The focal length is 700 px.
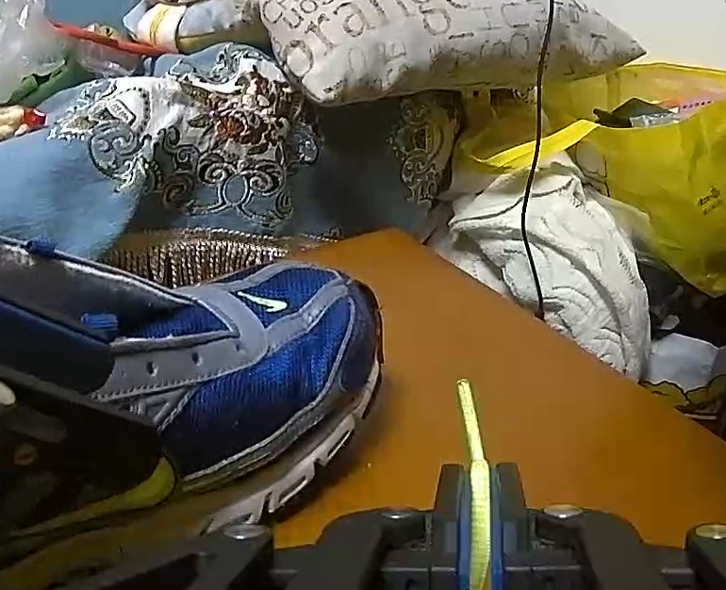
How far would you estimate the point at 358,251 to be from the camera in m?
0.47

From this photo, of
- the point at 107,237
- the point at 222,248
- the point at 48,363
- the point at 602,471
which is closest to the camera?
the point at 48,363

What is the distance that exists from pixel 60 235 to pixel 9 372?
326mm

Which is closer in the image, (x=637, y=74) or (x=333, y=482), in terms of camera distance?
(x=333, y=482)

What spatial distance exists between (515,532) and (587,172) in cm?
70.2

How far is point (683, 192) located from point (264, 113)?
0.43 m

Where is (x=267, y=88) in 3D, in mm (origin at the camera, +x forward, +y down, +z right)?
(565, -170, -83)

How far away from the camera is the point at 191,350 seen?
0.23m

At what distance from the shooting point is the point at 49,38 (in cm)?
50.7

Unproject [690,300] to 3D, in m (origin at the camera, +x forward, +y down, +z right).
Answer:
(0.777, 0.005, 0.389)

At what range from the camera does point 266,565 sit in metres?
0.09

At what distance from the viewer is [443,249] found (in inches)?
32.10

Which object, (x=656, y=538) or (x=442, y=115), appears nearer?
(x=656, y=538)

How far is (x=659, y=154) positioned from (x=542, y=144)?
0.12 meters

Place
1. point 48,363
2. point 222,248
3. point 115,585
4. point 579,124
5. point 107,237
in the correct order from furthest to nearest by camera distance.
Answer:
point 579,124, point 222,248, point 107,237, point 48,363, point 115,585

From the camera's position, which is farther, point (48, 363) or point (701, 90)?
point (701, 90)

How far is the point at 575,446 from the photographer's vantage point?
31.7cm

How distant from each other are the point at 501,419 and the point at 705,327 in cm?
61.3

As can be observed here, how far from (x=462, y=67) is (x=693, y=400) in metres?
0.50

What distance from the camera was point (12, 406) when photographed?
116mm

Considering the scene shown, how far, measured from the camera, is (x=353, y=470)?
0.975ft

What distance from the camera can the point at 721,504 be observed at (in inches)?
11.17

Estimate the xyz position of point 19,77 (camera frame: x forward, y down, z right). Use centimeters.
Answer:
(50.2, -17.3, -28.3)
